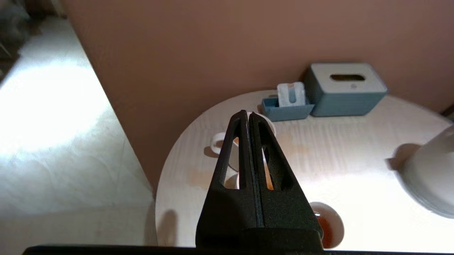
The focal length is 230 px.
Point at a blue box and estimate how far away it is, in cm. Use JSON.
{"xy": [345, 87], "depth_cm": 55.5}
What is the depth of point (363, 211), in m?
0.461
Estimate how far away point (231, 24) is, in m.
0.504
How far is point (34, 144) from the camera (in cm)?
136.8
